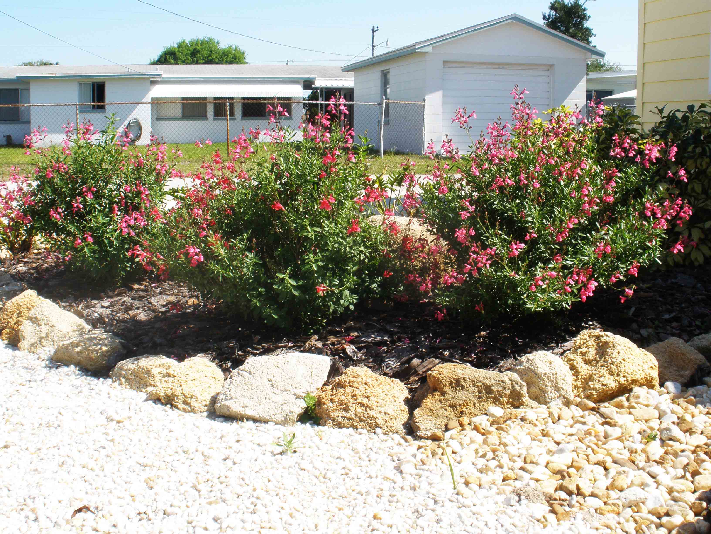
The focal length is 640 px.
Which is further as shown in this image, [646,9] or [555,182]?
[646,9]

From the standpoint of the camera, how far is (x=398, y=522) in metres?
2.27

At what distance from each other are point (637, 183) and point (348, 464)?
2.75 meters

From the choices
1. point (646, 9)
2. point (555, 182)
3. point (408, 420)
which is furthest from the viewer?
point (646, 9)

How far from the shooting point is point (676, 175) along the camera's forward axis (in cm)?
484

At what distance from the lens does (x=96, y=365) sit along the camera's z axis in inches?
150

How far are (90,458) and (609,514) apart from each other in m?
2.12

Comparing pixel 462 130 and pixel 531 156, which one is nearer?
pixel 531 156

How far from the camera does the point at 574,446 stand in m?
2.76

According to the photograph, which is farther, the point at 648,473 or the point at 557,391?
the point at 557,391

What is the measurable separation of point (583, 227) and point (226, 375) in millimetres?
2341

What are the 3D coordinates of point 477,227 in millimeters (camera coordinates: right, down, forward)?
(747, -241, 3891)

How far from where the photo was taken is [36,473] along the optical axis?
105 inches

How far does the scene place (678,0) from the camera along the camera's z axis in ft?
19.0

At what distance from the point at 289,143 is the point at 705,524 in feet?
9.29

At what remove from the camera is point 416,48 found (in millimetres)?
16016

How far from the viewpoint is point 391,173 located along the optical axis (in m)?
4.62

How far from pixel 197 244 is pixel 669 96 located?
4.69 m

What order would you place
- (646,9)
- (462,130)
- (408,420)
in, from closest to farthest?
1. (408,420)
2. (646,9)
3. (462,130)

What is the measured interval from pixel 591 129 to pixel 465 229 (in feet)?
5.45

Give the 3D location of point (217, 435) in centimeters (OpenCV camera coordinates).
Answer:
(-64, 78, 296)

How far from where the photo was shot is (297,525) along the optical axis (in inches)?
90.0

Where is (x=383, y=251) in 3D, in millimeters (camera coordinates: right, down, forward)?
(178, -98, 4086)
